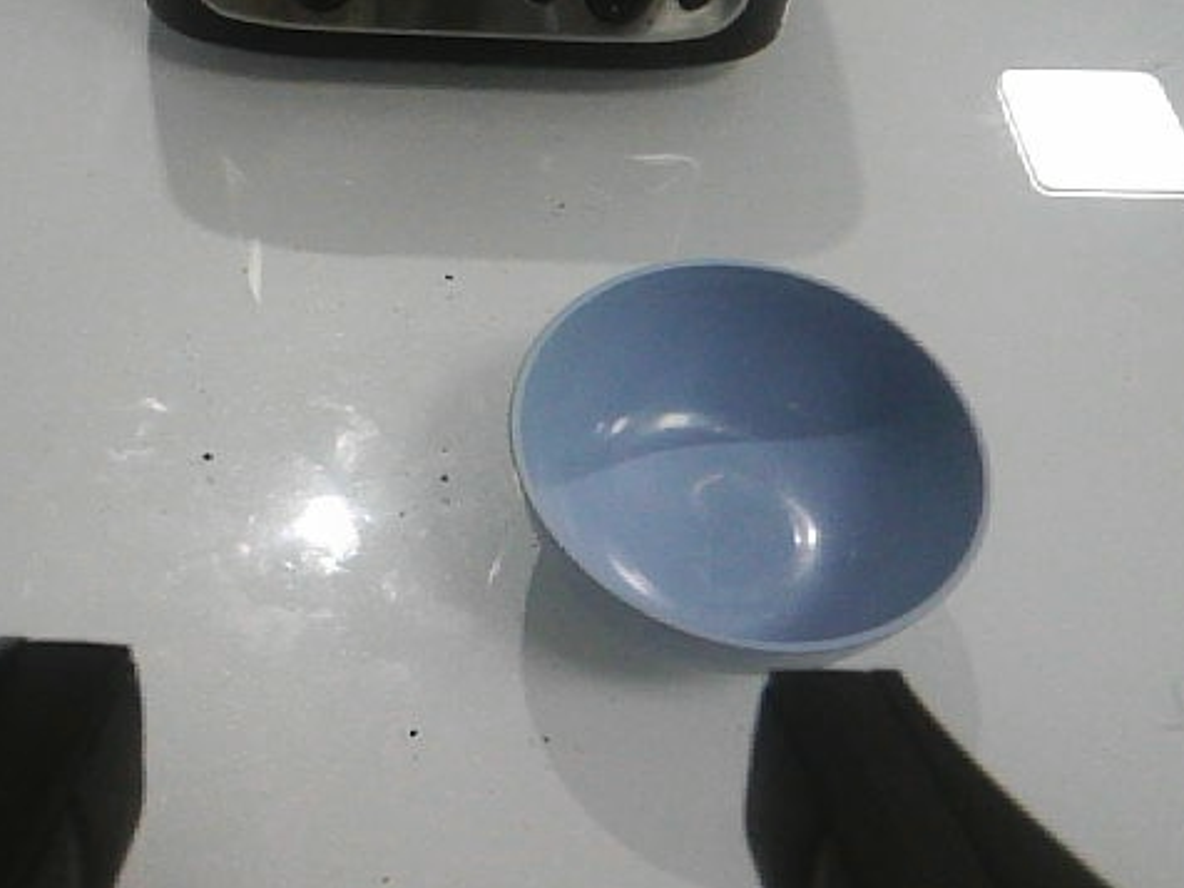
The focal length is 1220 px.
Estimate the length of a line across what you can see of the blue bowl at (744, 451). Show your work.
True size ≈ 13.3 cm
Edges: (525, 360), (971, 551)
Size in pixels = √((971 - 525)² + (551 - 360)²) = 485 px
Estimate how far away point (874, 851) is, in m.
0.09
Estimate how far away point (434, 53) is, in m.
0.50
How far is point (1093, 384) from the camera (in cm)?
43.3
